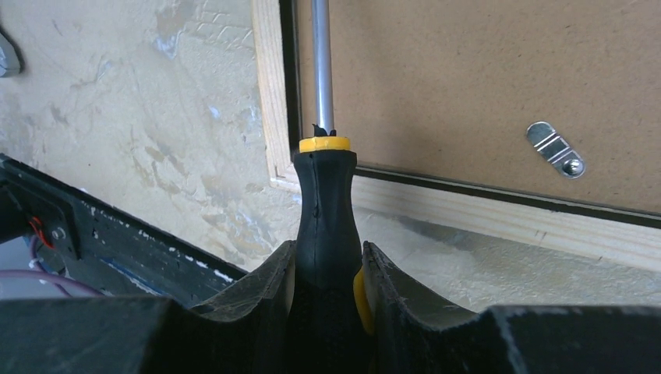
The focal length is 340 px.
### Length of the small metal clip at (552,146) (centimeters)?
2.5cm

### How much distance separates the camera from the small metal clip at (552,146) (centimeters)?
11.9cm

